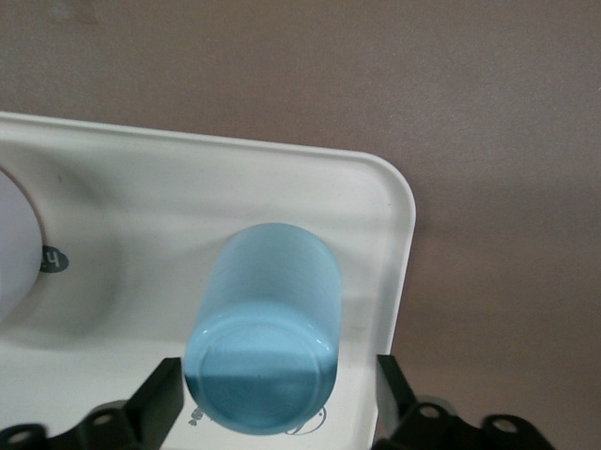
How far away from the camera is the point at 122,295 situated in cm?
20.8

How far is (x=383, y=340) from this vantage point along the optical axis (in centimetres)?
21.9

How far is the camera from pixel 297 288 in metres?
0.145

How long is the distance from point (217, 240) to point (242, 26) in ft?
0.361

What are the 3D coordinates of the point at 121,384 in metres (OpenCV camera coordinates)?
(-0.112, 0.097, 0.223)

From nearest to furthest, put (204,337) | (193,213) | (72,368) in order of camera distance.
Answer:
(204,337) < (193,213) < (72,368)

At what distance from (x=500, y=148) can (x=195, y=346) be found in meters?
0.180

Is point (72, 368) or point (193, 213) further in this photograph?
point (72, 368)

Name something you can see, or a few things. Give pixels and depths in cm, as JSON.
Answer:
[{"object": "cup", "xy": [268, 320], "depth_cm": 12.6}]

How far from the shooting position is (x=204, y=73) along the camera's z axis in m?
0.182

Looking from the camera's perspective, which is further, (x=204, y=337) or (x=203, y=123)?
(x=203, y=123)

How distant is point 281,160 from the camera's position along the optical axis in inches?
7.58

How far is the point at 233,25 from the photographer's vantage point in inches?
6.97

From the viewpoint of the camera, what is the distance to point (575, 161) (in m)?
0.197

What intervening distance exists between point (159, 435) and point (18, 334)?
0.144m

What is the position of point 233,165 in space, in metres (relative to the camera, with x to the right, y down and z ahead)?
(-0.037, -0.034, 0.193)

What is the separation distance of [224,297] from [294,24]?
13.5 centimetres

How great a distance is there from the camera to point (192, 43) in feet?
0.586
